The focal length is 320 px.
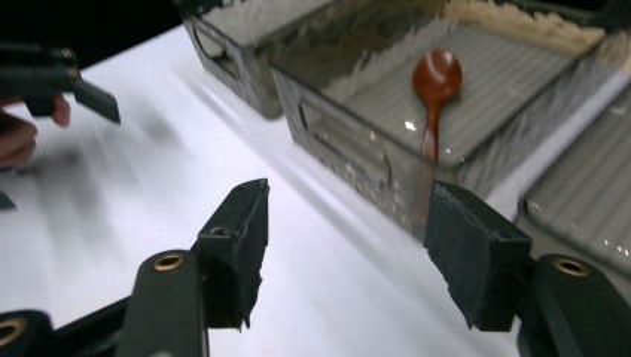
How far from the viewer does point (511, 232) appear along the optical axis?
0.227ft

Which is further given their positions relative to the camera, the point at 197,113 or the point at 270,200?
the point at 197,113

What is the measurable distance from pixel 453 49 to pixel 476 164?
0.220 m

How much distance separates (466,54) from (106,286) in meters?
0.366

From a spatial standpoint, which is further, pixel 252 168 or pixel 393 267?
pixel 252 168

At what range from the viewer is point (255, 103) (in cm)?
30.3

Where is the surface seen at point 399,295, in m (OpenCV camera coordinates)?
(0.049, 0.066, 0.184)

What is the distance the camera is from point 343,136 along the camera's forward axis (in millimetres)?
204

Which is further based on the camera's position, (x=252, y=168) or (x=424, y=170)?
(x=252, y=168)

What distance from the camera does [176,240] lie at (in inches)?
9.34

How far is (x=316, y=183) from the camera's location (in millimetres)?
246

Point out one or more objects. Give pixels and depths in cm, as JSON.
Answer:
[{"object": "brown spoon", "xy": [435, 89], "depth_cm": 27.0}]

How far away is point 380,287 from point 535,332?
129 millimetres

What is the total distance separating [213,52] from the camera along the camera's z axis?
330mm

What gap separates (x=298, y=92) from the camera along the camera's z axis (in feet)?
0.686

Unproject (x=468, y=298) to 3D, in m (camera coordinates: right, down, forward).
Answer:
(0.037, 0.029, 0.077)

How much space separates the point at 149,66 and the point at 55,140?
5.67 inches

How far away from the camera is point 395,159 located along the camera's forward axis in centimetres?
16.5
